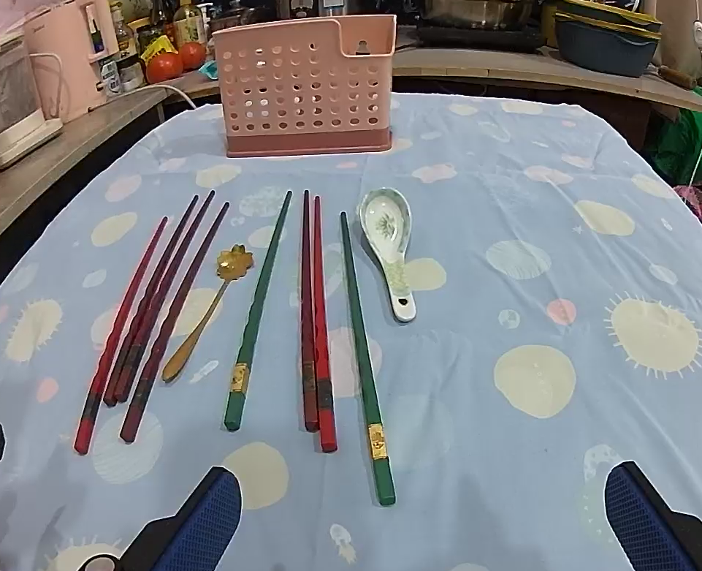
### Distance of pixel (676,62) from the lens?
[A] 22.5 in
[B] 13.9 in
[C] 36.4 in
C

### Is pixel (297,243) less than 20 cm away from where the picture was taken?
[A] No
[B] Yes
A

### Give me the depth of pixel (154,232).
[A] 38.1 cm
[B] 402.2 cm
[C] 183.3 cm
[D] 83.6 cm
A

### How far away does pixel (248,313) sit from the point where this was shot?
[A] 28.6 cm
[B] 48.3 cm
A

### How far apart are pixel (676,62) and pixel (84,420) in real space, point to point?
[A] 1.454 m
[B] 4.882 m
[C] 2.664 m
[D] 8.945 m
A

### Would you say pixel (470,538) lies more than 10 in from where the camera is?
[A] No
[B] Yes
A

